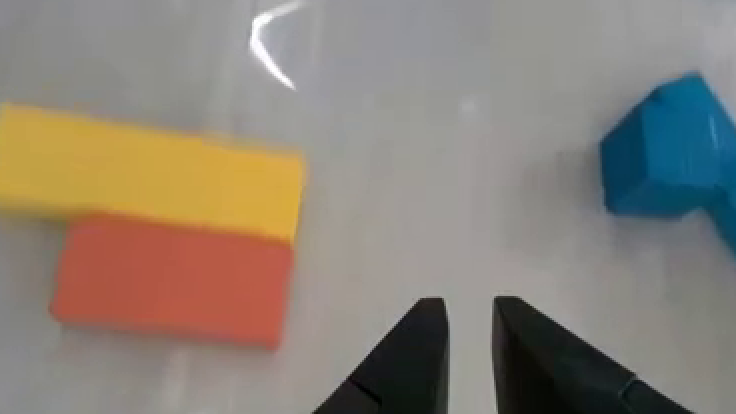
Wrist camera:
How far is the yellow bar at pixel (141, 167) from me, looking through this camera, in cm? Answer: ~19.1cm
Figure out the depth difference between the blue L-shaped block at pixel (697, 165) and the closer red bar at pixel (171, 279)
Report lengths in cm. Answer: ~3.0cm
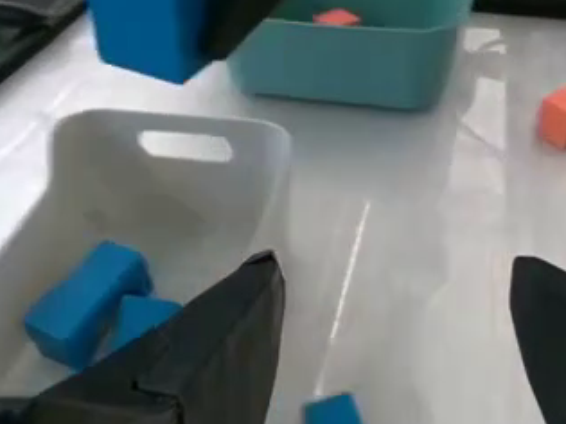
How far is the green bin at pixel (360, 54) from me, looking through this camera, in cm? Answer: ~42.9cm
Figure out the depth difference between the point at (466, 112) and the closer point at (322, 311)
Report lengths in cm. Answer: ~12.1cm
